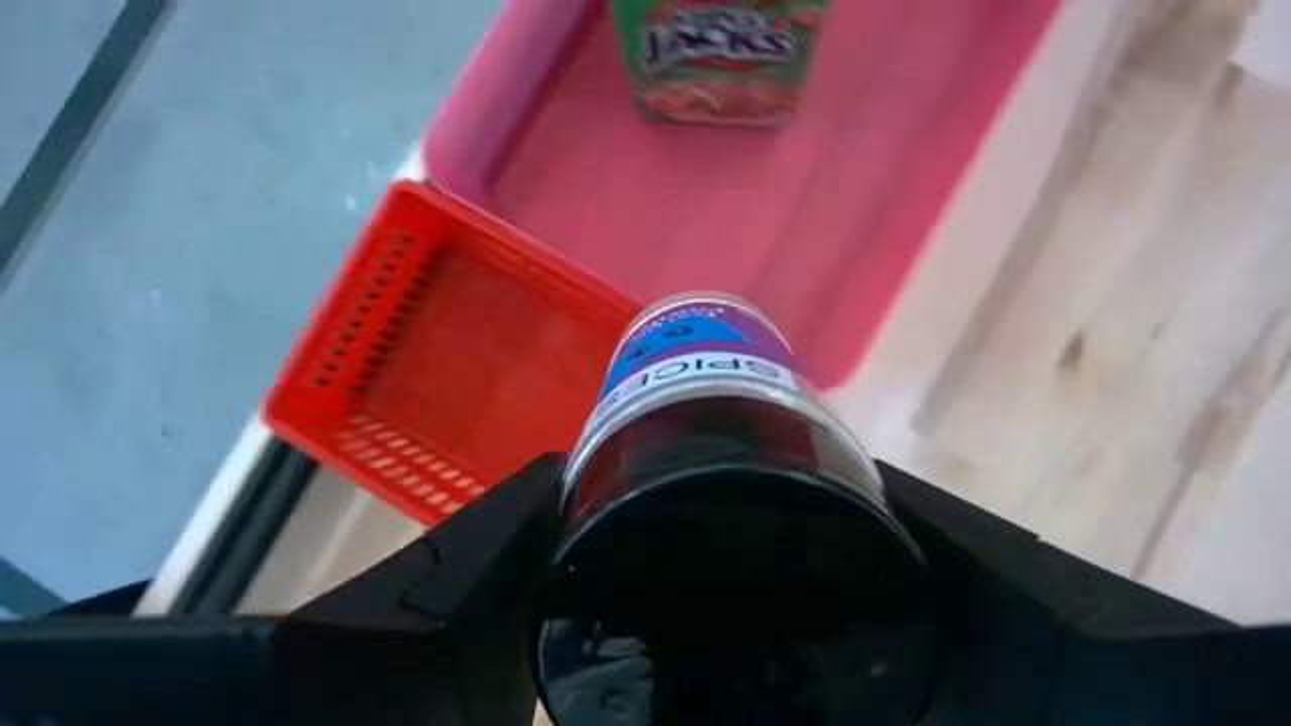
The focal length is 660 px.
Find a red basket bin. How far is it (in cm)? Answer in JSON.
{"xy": [434, 343], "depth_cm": 31.0}
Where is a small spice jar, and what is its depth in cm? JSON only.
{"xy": [700, 378], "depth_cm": 9.2}
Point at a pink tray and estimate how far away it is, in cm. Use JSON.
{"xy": [888, 202], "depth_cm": 30.5}
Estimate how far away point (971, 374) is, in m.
0.298
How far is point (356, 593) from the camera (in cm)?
6.2
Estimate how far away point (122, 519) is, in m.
1.196
